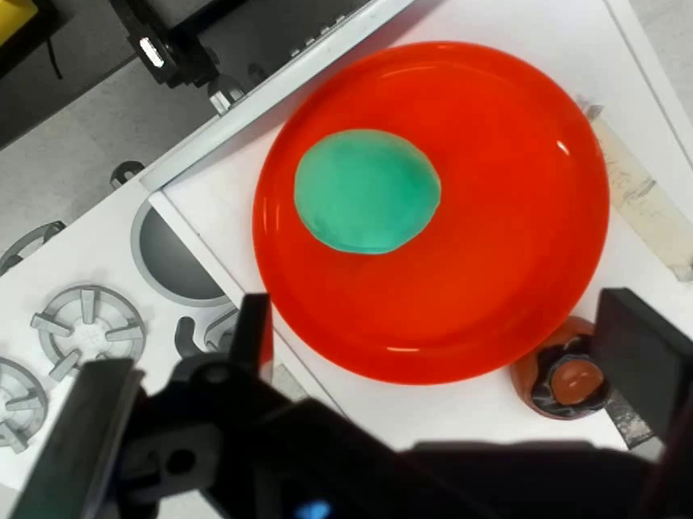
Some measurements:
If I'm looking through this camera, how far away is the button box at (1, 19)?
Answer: About 33.4cm.
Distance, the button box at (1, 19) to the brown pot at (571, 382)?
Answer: My estimate is 38.4cm.
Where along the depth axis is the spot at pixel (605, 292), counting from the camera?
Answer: Approximately 15.9cm.
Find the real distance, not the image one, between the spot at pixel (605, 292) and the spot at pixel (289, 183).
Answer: I'd say 18.5cm.
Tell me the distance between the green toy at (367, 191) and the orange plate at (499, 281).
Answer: Around 11.4cm, point to point.
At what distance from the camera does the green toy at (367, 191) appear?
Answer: Approximately 26.1cm.
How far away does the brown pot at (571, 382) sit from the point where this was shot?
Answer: About 33.4cm.
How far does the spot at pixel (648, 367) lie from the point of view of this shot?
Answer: I'd say 13.9cm.
